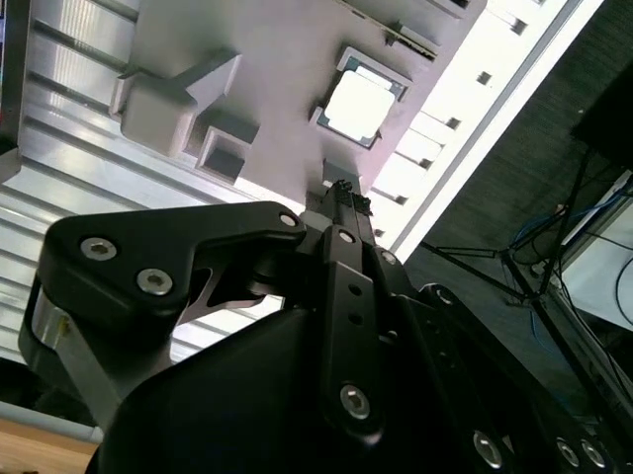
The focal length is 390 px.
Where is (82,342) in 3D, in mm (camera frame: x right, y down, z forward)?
(-41, 19, 69)

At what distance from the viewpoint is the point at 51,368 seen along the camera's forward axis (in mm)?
82

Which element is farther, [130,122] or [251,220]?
[130,122]

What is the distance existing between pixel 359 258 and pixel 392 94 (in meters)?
0.21

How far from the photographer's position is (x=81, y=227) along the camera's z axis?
0.250 feet

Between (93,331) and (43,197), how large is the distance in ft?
1.23

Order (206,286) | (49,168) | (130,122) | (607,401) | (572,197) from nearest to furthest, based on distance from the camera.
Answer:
1. (206,286)
2. (130,122)
3. (49,168)
4. (607,401)
5. (572,197)

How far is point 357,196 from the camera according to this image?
0.554 ft

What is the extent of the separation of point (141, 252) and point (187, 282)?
11mm

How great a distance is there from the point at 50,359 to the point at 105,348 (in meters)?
0.02

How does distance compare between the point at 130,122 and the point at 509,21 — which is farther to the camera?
the point at 509,21

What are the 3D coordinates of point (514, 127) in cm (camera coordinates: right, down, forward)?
(59.2, -31.8, 115.3)

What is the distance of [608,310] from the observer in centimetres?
133.1

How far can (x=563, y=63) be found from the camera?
41.45 inches

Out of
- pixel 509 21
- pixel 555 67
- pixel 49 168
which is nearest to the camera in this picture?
pixel 509 21

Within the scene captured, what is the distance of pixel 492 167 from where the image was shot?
1.22 m

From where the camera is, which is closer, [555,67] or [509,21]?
[509,21]

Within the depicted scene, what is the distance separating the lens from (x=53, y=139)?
339 mm

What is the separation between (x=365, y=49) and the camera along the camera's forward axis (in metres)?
0.29

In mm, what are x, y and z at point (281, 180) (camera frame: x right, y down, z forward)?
(-29, -49, 348)

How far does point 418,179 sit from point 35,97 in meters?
0.33

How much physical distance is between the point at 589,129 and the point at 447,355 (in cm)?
132.8

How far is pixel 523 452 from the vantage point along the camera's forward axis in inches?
3.21
